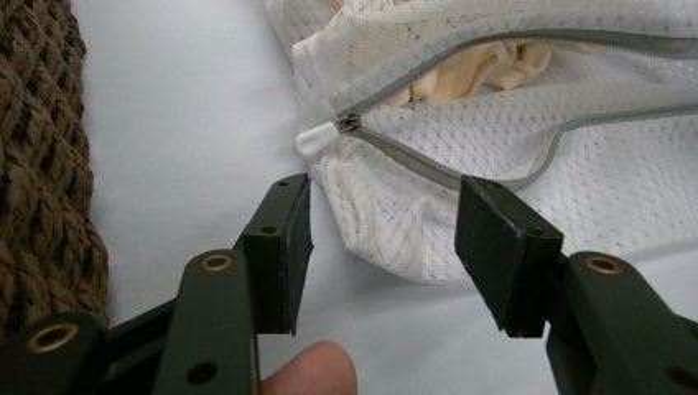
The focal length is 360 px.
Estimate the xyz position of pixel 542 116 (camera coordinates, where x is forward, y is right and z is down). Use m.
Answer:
(0.181, 0.098, -0.042)

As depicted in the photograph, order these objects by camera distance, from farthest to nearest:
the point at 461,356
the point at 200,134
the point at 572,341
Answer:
the point at 200,134 > the point at 461,356 > the point at 572,341

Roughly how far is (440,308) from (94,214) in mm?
129

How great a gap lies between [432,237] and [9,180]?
4.74 inches

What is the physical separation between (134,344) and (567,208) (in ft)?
0.536

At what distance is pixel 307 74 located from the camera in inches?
5.53

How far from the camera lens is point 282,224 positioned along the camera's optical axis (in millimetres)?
77

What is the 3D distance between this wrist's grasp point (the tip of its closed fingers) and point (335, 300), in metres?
0.033

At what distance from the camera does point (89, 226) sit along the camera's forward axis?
0.387ft

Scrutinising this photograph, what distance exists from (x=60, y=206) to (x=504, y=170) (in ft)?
0.550

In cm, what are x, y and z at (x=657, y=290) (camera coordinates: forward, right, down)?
(13.8, 12.0, 3.6)

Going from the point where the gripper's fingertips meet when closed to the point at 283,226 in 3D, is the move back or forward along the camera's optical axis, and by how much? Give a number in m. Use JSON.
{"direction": "back", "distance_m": 0.037}

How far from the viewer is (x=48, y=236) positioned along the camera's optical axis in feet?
0.284

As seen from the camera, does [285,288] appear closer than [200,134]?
Yes

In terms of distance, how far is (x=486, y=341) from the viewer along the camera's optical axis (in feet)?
0.393

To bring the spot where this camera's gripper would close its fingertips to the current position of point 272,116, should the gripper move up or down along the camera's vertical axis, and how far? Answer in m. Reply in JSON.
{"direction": "up", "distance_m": 0.047}

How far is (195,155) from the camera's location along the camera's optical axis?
152 millimetres

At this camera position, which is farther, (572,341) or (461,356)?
(461,356)

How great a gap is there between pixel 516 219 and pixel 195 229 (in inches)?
4.26

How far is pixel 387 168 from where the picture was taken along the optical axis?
14.8 cm

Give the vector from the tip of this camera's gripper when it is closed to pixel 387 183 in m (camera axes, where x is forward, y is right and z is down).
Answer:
(0.029, 0.006, -0.013)

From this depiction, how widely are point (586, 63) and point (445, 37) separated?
0.478 feet

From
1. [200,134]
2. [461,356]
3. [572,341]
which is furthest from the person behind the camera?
[200,134]

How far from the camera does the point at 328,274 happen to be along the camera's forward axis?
12.8 centimetres

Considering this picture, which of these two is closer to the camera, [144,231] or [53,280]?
[53,280]

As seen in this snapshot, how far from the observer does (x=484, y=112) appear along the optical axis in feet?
0.579

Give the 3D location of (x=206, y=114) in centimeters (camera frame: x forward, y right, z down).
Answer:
(16.6, -6.6, -3.9)
